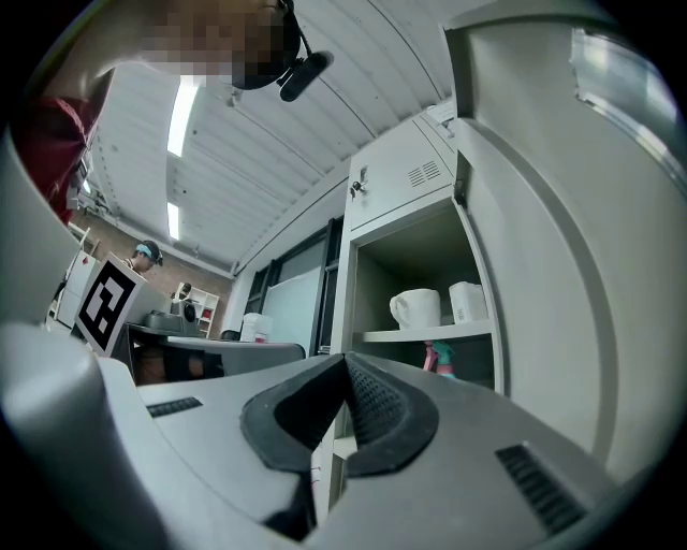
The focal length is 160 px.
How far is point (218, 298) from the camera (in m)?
3.620
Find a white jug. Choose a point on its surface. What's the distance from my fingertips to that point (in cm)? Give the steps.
Where the fingertips would meet: at (334, 349), depth ≈ 10.7 cm
White jug: at (417, 307), depth ≈ 31.9 cm
Ahead = object depth − fingertip depth = 31.9 − 10.7 = 21.2 cm
Right of the fingertips ≈ 15.7 cm
Down from the fingertips ≈ 1.9 cm
Straight-line distance = √(ahead² + right² + down²) = √(21.2² + 15.7² + 1.9²) = 26.4 cm
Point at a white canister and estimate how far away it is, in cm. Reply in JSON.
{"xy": [466, 301], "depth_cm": 25.5}
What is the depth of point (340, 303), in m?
0.340
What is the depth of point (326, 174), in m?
1.796
